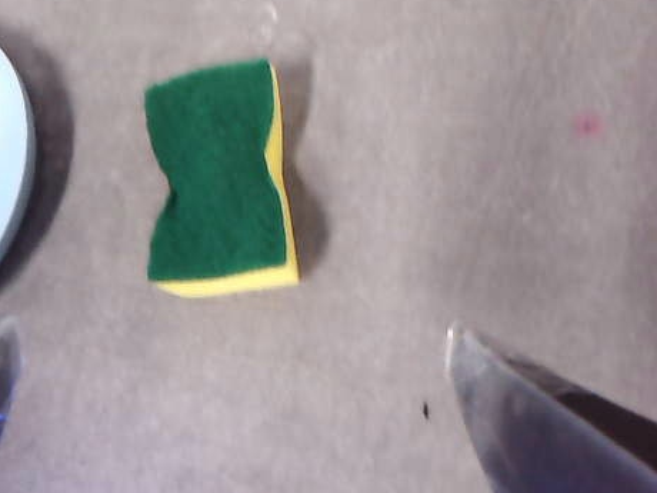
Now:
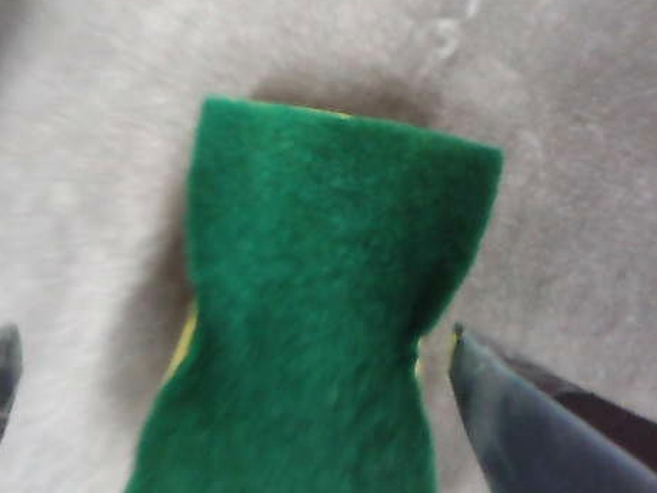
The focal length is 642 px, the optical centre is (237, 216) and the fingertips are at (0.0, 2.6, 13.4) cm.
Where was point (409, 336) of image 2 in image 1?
[255, 150]
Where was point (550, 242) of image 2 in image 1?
[339, 103]
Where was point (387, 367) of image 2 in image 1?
[252, 168]
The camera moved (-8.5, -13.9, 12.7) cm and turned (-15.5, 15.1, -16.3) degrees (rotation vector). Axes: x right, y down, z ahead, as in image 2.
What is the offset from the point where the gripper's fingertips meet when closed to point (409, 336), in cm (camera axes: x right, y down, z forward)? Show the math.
In image 1: (255, 150)
Lens distortion: small
With the camera's turn undone = (255, 150) rotated by (15.5, -15.1, 16.3) degrees = (126, -55)
Shift in y = -55 - 336 = -391 px
Pixels from centre = -55 - 216 = -271 px
Depth = (focal length * move down - pixels from centre * move ahead) / shift = (642 * (-13.9) - (-271) * 12.7) / (-391) = (-8923.8 - (-3441.7)) / (-391) = -5482.1 / (-391) = 14.0 cm
Right of the camera = (x - centre x) * depth / focal length = (409 - 237) * 14.0 / 642 = 3.8 cm
Down from the camera = (y - centre y) * depth / focal length = (336 - 216) * 14.0 / 642 = 2.6 cm
Offset = (right, down, depth) - fingertips = (3.8, 2.6, 14.0) - (0.0, 2.6, 13.4) = (3.8, 0.0, 0.6) cm
Would the fingertips close on that exact spot? maybe
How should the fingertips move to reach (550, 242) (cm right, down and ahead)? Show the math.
In image 1: (339, 103)
Lens distortion: small
With the camera's turn undone = (339, 103) rotated by (15.5, -15.1, 16.3) degrees = (227, -73)
Shift in x = 227 - 550 = -323 px
Pixels from centre = 227 - 237 = -10 px
Depth = (focal length * move right - pixels from centre * move ahead) / shift = (642 * (-8.5) - (-10) * 12.7) / (-323) = (-5457 - (-127)) / (-323) = -5330 / (-323) = 16.5 cm
Right of the camera = (x - centre x) * depth / focal length = (550 - 237) * 16.5 / 642 = 8.0 cm
Down from the camera = (y - centre y) * depth / focal length = (242 - 216) * 16.5 / 642 = 0.7 cm
Offset = (right, down, depth) - fingertips = (8.0, 0.7, 16.5) - (0.0, 2.6, 13.4) = (8.0, -1.9, 3.1) cm
Would the fingertips close on that exact spot? no
